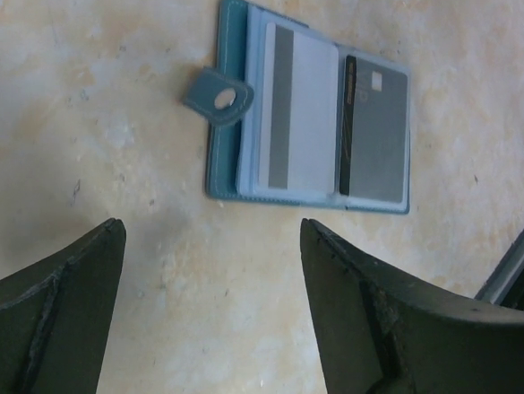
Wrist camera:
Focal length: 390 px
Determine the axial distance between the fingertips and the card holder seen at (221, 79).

60 millimetres

